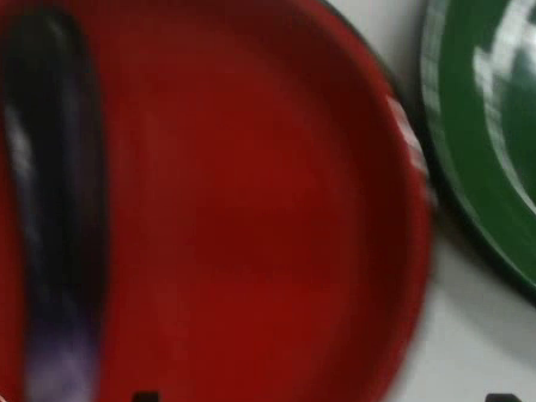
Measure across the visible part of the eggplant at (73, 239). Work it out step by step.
Physical size ≈ 3.5 cm
Opposite edges: (24, 243), (107, 237)
Apparent size = √((107 − 24)² + (243 − 237)²) = 83 px
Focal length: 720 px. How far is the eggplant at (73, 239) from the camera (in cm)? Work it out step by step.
Distance from the camera = focal length × physical size / apparent size = 720 × 3.5 / 83 = 30.4 cm
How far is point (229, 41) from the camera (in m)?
0.325
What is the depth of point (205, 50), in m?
0.328
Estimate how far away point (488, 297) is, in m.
0.308
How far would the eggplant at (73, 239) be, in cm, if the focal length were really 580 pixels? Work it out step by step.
Distance from the camera = focal length × physical size / apparent size = 580 × 3.5 / 83 = 24.5 cm
